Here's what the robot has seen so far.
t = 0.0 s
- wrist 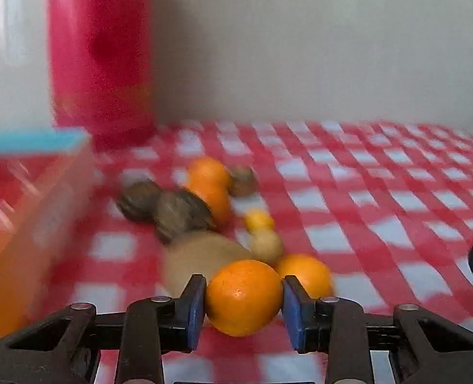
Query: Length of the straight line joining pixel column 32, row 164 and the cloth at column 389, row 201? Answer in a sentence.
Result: Pixel column 32, row 164 and the cloth at column 389, row 201 sit about 36.4 centimeters from each other.
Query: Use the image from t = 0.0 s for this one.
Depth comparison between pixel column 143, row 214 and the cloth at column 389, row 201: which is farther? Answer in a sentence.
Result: Of the pair pixel column 143, row 214 and the cloth at column 389, row 201, the one farther out is the cloth at column 389, row 201.
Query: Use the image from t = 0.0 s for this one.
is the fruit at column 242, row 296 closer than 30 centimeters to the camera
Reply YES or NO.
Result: YES
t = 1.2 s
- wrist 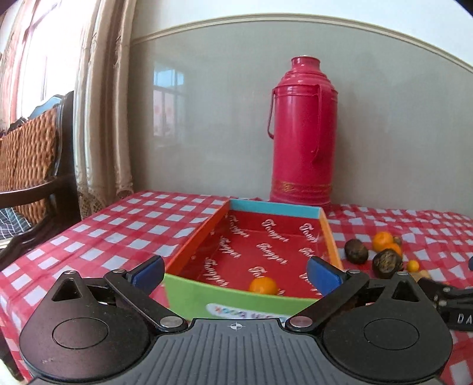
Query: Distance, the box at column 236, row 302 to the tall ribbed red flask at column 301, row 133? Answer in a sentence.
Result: Between the box at column 236, row 302 and the tall ribbed red flask at column 301, row 133, the distance is 34.4 centimeters.
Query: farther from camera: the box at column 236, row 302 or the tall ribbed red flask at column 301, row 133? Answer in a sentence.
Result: Of the box at column 236, row 302 and the tall ribbed red flask at column 301, row 133, the more distant from the viewpoint is the tall ribbed red flask.
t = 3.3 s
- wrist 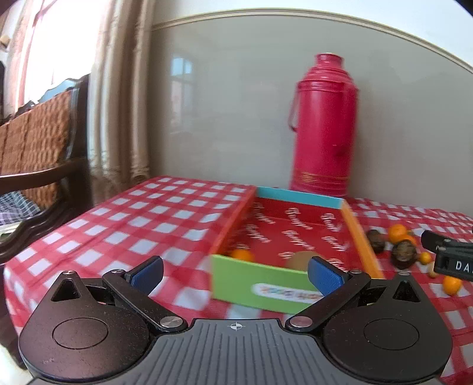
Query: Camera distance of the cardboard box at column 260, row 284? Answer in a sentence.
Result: From the viewpoint of this photo, the cardboard box at column 260, row 284 is 18.8 centimeters away.
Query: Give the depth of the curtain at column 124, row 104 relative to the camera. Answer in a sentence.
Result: The curtain at column 124, row 104 sits 56.7 centimeters from the camera.
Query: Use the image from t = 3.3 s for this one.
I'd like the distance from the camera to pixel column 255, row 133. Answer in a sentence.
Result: Looking through the camera, pixel column 255, row 133 is about 59.5 centimeters away.
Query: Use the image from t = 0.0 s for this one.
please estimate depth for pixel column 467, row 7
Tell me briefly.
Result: The depth of pixel column 467, row 7 is 51.9 centimeters.
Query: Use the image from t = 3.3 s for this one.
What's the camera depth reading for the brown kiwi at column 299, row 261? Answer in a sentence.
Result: The image puts the brown kiwi at column 299, row 261 at a depth of 22.0 centimeters.
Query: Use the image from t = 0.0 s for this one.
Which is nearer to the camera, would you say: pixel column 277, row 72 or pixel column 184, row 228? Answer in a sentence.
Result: Between pixel column 277, row 72 and pixel column 184, row 228, the lens is nearest to pixel column 184, row 228.
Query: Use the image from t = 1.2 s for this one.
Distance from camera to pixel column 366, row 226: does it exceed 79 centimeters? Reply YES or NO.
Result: NO
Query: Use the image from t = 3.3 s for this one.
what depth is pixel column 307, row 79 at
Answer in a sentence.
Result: Looking through the camera, pixel column 307, row 79 is about 39.8 centimeters away.
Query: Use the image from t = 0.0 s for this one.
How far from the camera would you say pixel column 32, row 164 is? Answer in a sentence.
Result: By my estimate, pixel column 32, row 164 is 33.5 centimeters from the camera.
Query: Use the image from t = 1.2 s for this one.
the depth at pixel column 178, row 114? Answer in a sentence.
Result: The distance between the lens and pixel column 178, row 114 is 60.7 centimeters.
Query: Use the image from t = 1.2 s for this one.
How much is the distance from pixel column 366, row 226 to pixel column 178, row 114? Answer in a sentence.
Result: From pixel column 366, row 226 to pixel column 178, row 114 it is 57.7 centimeters.
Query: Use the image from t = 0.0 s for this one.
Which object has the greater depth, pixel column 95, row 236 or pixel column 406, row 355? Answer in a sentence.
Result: Of pixel column 95, row 236 and pixel column 406, row 355, the more remote from the camera is pixel column 95, row 236.
